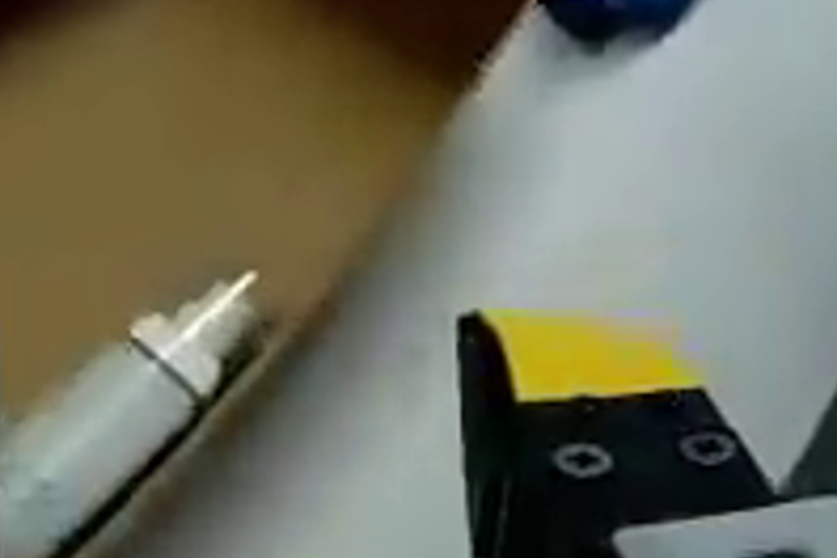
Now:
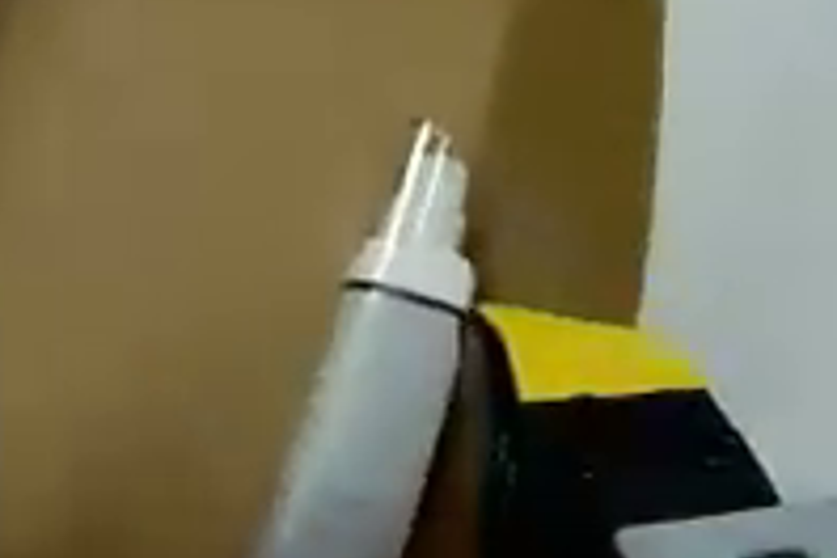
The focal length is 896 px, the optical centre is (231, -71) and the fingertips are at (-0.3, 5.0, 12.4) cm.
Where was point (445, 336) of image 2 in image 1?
[179, 414]
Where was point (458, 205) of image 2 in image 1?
[238, 331]
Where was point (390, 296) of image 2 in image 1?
[162, 370]
